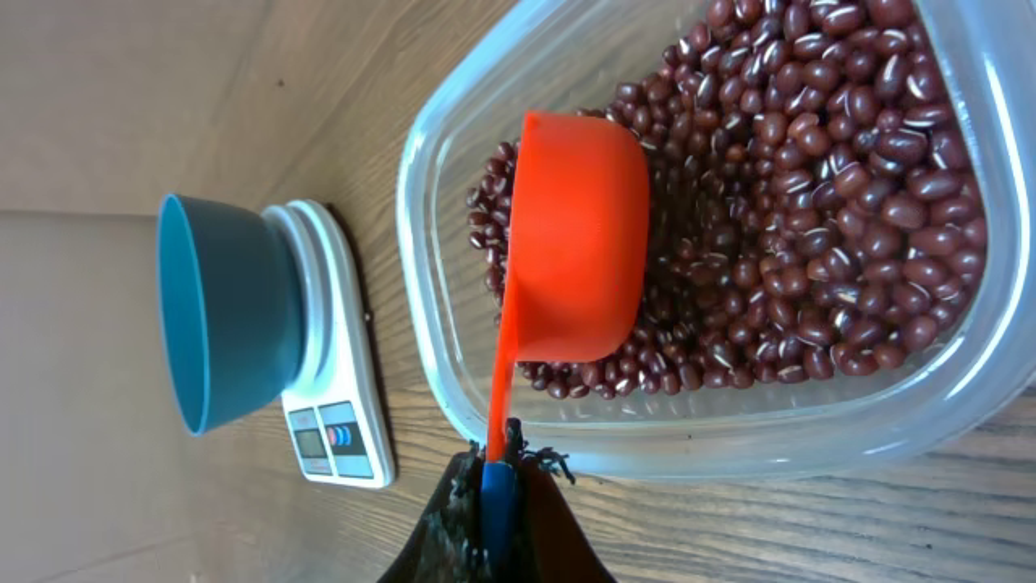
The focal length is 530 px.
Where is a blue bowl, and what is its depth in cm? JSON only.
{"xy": [229, 277], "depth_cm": 31.0}
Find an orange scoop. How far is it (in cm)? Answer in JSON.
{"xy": [577, 251], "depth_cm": 11.1}
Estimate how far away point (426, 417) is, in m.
0.323
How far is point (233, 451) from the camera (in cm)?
70.3
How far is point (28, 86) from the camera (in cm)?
53.9
